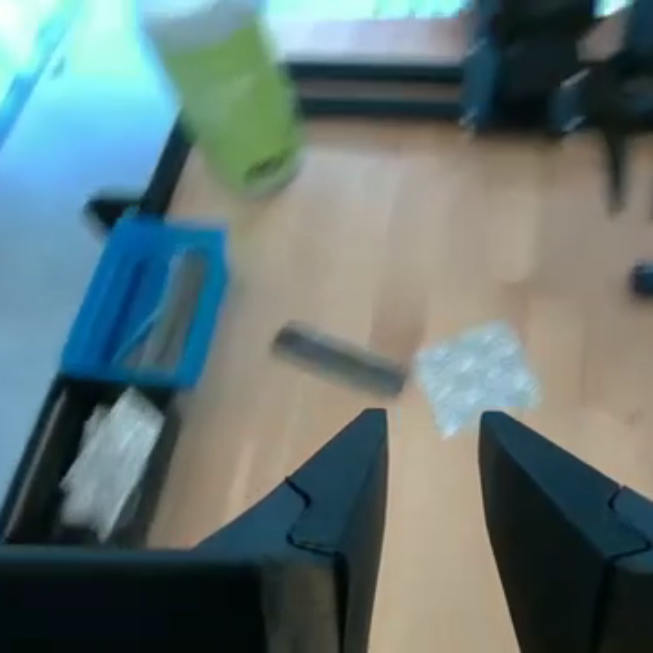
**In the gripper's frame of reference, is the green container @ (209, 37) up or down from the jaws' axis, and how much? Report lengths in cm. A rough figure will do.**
Up 12 cm

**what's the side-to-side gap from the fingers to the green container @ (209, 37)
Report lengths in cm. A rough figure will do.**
Left 14 cm

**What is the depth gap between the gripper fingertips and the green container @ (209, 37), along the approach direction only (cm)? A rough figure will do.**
About 41 cm

